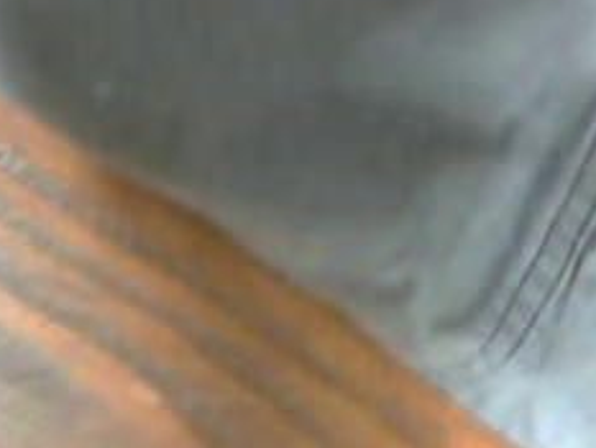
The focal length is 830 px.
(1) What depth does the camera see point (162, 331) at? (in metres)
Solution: 0.19m
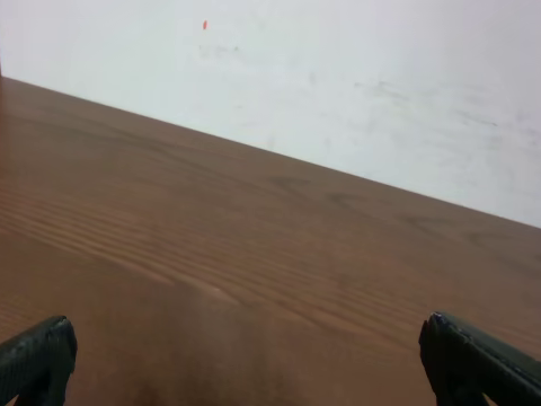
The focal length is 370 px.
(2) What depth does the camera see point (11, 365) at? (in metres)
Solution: 0.07m
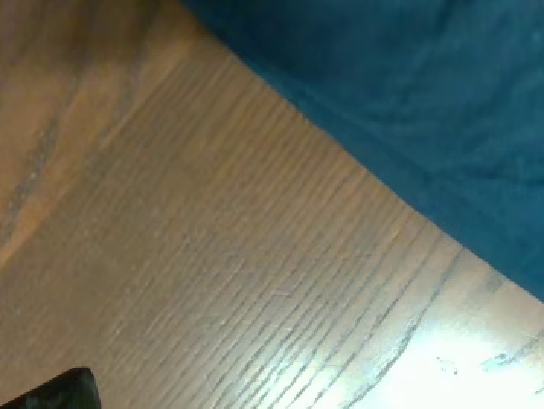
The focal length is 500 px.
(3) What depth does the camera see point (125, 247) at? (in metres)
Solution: 0.23m
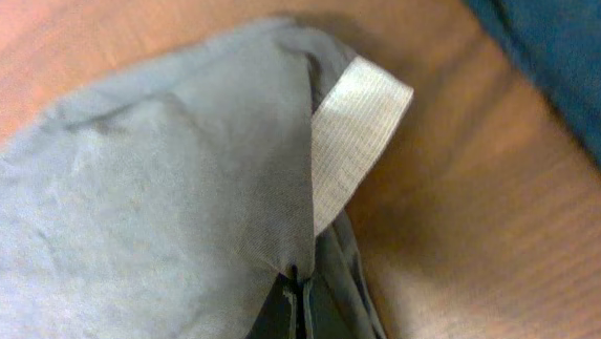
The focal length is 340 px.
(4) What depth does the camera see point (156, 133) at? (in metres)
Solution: 0.18m
